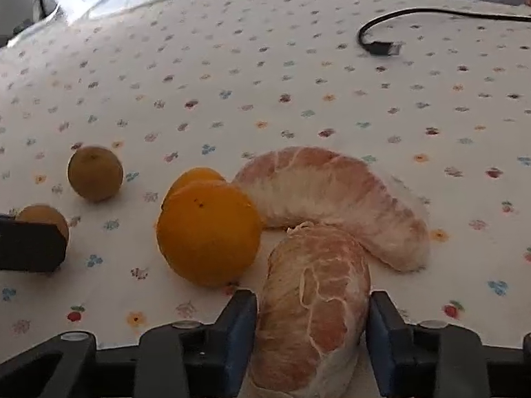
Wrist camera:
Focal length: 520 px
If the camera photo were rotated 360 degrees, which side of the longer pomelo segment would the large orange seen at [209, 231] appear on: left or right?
left
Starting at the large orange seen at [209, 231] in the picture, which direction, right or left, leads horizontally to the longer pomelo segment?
right
